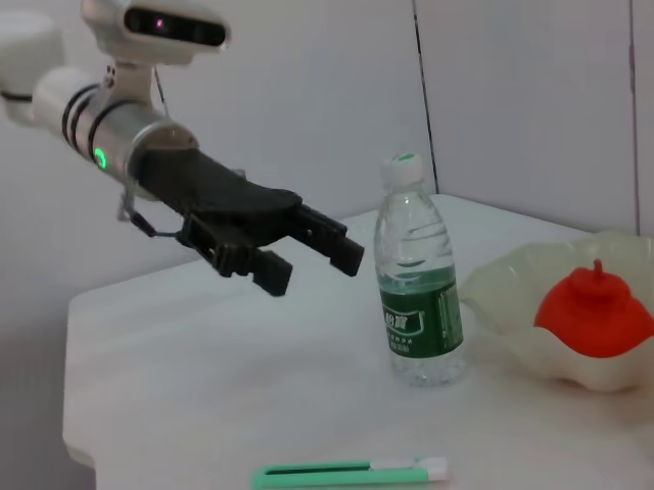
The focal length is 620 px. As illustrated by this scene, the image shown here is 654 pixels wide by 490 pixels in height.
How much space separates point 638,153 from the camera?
2.208 feet

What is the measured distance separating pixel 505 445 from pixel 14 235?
0.71 metres

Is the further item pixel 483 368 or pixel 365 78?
pixel 365 78

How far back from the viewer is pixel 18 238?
2.762 feet

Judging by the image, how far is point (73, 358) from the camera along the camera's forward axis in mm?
654

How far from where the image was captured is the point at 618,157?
2.290 feet

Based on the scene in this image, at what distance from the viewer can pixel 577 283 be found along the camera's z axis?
443 mm

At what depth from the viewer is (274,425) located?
46.3 centimetres

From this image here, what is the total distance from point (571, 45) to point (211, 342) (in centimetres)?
51.9

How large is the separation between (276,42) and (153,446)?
63.6 centimetres

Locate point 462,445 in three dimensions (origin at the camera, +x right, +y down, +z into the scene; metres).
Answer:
(0.083, 0.128, 0.400)

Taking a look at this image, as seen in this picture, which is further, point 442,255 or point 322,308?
point 322,308

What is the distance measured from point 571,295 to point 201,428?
29.2 cm

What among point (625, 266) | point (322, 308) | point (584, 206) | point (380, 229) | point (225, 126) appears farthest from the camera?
point (225, 126)

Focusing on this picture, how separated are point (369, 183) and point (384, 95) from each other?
0.14 m

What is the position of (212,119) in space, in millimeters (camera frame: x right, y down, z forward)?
(-178, -186, 906)

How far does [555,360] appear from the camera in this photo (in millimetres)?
416

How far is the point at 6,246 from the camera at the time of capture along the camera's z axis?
83.8 cm

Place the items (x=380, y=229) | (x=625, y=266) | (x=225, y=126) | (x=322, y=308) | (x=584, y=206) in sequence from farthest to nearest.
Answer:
(x=225, y=126)
(x=584, y=206)
(x=322, y=308)
(x=625, y=266)
(x=380, y=229)

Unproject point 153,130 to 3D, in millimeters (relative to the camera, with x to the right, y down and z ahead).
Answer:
(-125, -81, 431)

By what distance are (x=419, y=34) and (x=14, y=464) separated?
88.8cm

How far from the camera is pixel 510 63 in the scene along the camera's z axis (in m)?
0.81

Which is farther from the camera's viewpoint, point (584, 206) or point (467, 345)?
point (584, 206)
